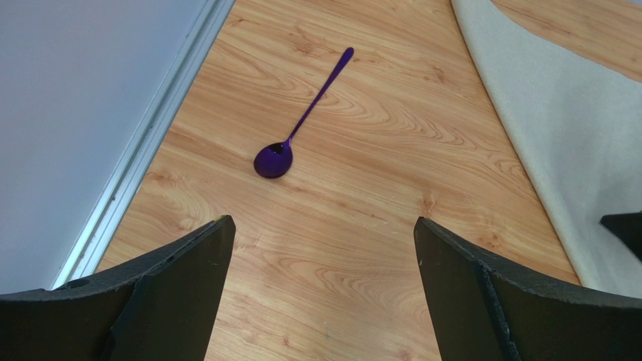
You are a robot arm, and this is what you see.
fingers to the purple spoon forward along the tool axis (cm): 17.1
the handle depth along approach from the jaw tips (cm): 32.4
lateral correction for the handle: right
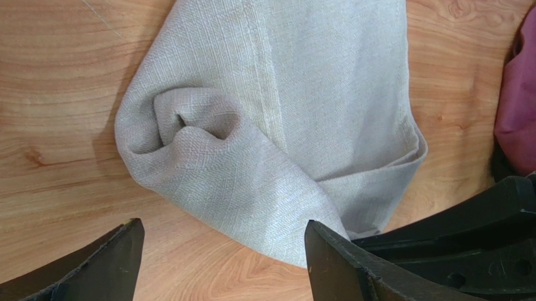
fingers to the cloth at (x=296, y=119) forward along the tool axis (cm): 9.1
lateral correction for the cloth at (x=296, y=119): right
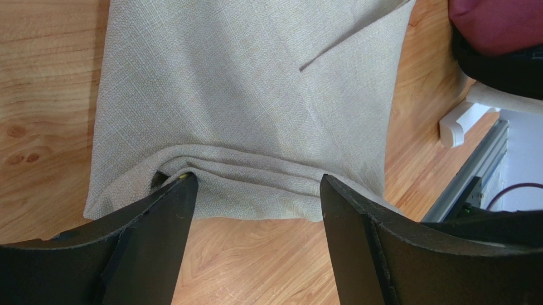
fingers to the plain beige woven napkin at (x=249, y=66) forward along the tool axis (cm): 6.2
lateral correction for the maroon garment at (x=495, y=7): right
